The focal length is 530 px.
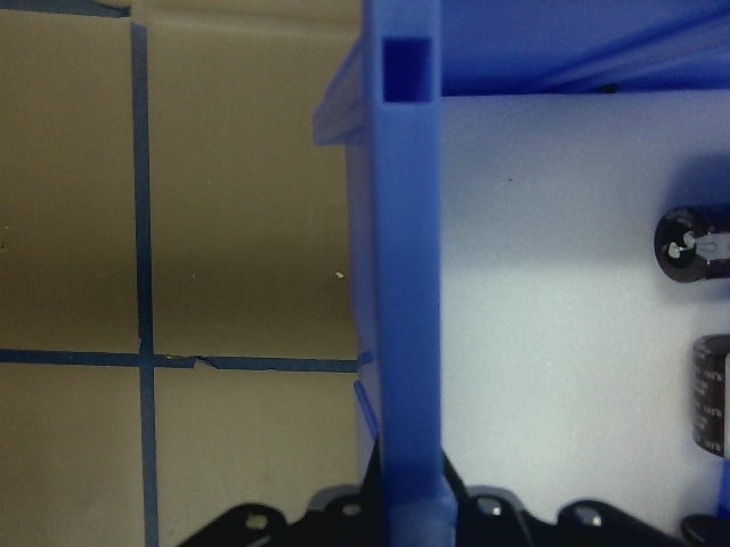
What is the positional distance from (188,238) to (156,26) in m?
0.14

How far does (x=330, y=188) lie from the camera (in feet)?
1.23

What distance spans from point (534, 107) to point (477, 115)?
1.03 inches

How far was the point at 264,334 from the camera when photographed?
39.1 centimetres

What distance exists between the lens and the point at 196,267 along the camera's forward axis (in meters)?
0.38

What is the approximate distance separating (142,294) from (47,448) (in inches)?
5.66

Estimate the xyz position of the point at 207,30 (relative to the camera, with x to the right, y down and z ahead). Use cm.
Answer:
(-10.8, -16.1, 35.0)

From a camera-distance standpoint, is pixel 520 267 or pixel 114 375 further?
pixel 114 375

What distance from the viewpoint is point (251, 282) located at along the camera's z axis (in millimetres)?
383

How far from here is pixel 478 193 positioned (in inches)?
9.43

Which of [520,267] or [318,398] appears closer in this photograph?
[520,267]

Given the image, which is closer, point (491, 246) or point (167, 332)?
point (491, 246)

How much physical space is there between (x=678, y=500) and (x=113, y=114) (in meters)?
0.41

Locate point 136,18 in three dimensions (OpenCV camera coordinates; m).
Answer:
(-0.153, -0.167, 0.346)

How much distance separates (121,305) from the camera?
382mm

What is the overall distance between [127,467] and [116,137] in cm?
24.7

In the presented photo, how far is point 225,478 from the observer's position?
16.17 inches

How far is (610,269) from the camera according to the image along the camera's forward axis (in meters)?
0.25

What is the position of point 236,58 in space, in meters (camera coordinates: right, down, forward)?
(-0.089, -0.144, 0.354)

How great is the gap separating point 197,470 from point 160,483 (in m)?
0.03

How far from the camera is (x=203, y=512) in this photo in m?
0.41
